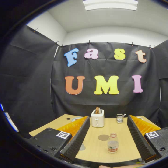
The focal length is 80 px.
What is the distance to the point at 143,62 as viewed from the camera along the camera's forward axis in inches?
35.53

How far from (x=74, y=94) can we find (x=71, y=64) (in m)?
0.559

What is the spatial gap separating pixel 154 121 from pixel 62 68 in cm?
186.4

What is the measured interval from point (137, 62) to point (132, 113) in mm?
894

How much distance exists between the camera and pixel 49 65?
1263 mm

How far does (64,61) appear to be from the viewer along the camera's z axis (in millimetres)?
1313

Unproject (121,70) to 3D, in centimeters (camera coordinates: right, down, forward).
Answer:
(53.2, -23.7, 100.2)

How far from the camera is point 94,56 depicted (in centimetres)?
115.8

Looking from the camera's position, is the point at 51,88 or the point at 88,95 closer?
the point at 88,95

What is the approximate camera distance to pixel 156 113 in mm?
700

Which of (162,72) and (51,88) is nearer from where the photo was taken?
(162,72)

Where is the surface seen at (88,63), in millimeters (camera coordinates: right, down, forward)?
(60, -358, 1158)

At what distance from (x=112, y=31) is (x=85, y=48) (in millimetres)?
828

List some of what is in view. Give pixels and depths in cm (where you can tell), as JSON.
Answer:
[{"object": "reddish label band", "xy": [113, 150]}, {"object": "flat round brown coaster", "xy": [103, 137], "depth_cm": 46.6}, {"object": "light wooden table", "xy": [96, 151]}, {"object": "handle", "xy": [123, 115], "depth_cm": 66.8}]

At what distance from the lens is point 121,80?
96.8 cm

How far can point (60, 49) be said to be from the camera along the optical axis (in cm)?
139.4

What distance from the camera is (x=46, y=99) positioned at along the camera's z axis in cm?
114.9

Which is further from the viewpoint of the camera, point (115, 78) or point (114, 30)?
point (114, 30)
